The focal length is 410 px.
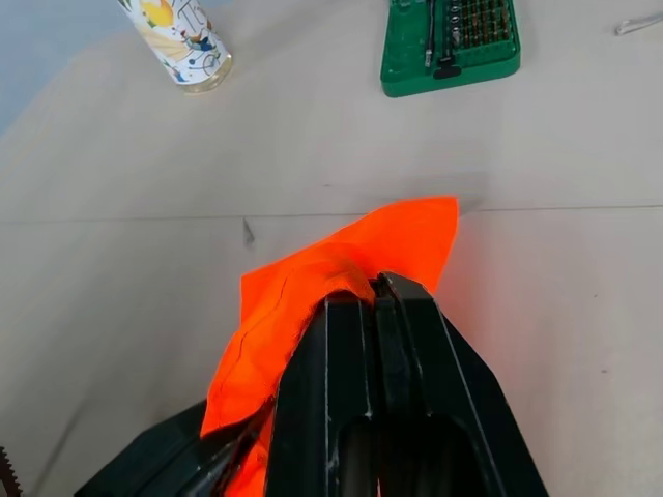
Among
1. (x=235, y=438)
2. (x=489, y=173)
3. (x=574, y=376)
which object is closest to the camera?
(x=235, y=438)

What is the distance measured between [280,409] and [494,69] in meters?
0.320

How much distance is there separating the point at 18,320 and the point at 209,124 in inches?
9.71

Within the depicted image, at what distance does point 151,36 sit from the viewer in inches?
15.92

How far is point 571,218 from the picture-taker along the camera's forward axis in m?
0.226

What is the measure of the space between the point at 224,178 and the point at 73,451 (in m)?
0.226

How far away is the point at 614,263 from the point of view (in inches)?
8.05

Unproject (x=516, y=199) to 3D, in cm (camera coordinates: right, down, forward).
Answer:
(11.6, -2.9, 24.5)

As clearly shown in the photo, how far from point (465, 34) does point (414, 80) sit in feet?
0.169

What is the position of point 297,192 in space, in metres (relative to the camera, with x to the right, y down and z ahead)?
(-0.021, -0.043, 0.314)

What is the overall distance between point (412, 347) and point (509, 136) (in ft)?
0.836

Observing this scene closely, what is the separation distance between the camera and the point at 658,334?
7.14 inches

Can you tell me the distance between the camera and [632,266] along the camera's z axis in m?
0.201

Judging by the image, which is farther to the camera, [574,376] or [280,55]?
[280,55]

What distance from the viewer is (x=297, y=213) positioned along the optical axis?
30.2 cm

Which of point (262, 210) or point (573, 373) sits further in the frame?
point (262, 210)

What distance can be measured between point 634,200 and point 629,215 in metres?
0.011

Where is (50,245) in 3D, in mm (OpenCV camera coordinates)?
(-266, -2, 391)

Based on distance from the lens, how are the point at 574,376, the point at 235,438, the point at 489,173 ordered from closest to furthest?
the point at 235,438 → the point at 574,376 → the point at 489,173

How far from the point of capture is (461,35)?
31.9 centimetres

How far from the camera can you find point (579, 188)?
23.4 cm

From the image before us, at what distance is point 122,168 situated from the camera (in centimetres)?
42.2

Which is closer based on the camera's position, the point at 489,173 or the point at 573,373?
the point at 573,373
